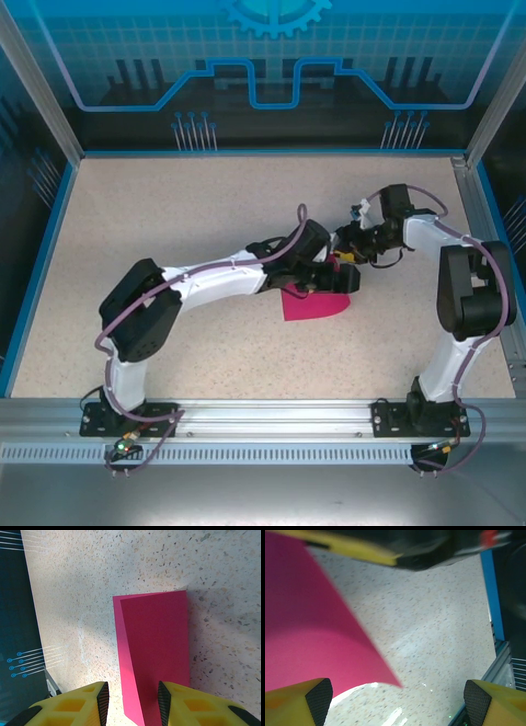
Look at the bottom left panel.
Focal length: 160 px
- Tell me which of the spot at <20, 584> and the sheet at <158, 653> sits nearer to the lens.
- The sheet at <158, 653>
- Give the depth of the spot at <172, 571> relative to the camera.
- ~142 millimetres
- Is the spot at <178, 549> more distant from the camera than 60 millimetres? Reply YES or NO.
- YES
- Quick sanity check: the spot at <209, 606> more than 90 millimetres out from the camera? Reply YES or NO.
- YES
